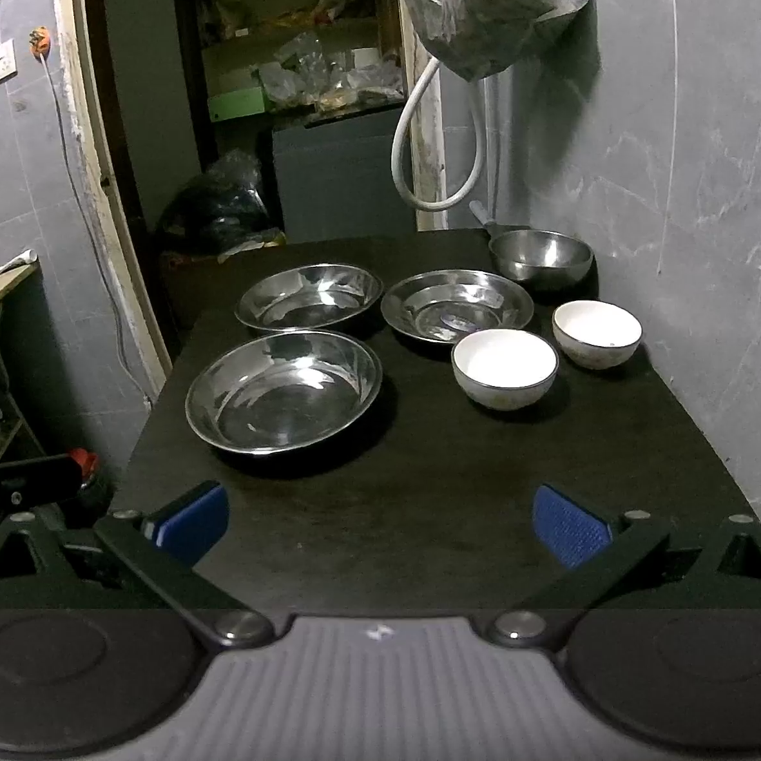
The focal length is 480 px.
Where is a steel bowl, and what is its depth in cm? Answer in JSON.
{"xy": [279, 392], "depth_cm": 41.5}
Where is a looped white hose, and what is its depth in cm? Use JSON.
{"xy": [405, 192], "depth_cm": 83.5}
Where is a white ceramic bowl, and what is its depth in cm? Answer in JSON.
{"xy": [505, 369], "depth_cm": 39.2}
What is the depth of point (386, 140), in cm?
122.9
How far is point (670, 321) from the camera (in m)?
0.378
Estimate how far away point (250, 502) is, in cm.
32.3
